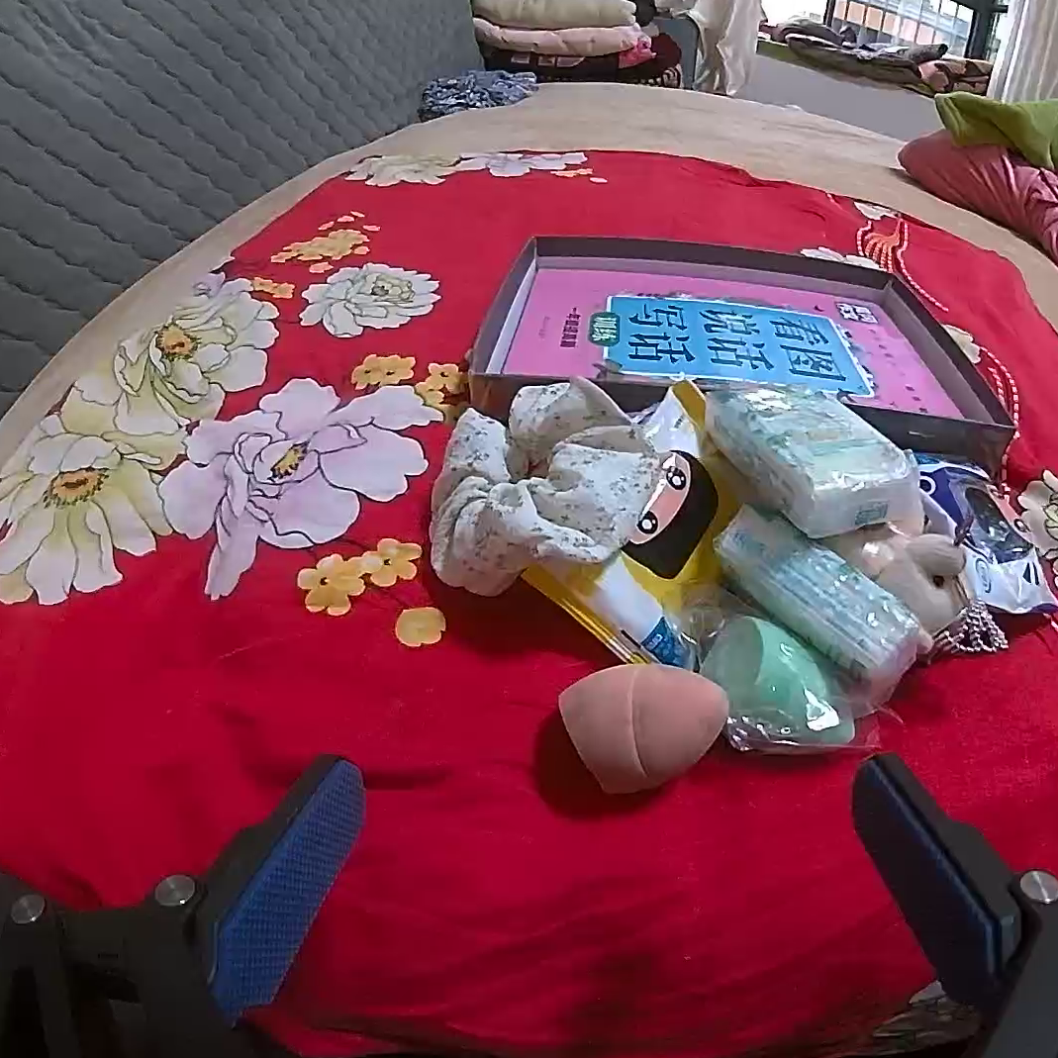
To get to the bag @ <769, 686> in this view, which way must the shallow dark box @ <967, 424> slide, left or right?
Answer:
left
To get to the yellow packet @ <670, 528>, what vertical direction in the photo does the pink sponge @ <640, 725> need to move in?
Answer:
up
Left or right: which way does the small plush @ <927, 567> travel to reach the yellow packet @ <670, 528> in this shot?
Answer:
left
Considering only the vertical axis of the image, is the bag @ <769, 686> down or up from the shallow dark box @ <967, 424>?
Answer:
down
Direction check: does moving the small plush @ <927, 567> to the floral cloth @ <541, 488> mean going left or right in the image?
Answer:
left
